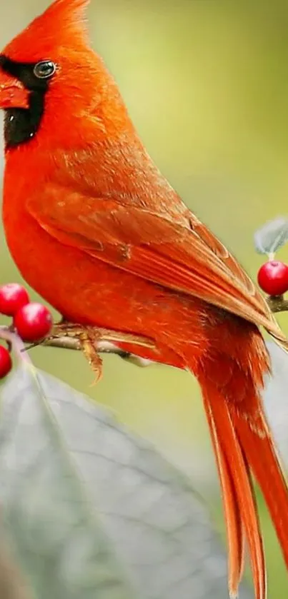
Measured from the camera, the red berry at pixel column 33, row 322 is 31.6 cm away.
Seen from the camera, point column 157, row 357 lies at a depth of 32.9 cm.
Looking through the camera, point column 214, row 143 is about 35.5 cm away.
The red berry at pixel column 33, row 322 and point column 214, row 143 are 8.6 cm apart.
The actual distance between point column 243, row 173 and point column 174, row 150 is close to 2.3 cm.
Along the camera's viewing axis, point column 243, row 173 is 35.5 cm out.
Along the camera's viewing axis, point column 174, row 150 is 34.8 cm out.
